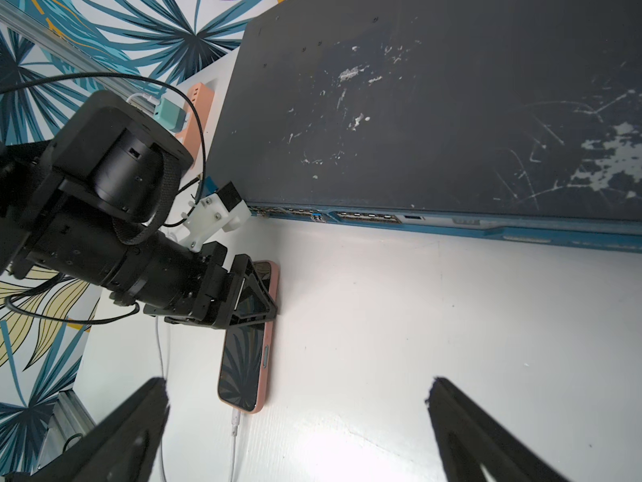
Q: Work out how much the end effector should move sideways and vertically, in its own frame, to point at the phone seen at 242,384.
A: Shift 2.4 inches to the left and 6.9 inches down.
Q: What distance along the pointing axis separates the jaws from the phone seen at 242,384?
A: Around 5.2 inches to go.
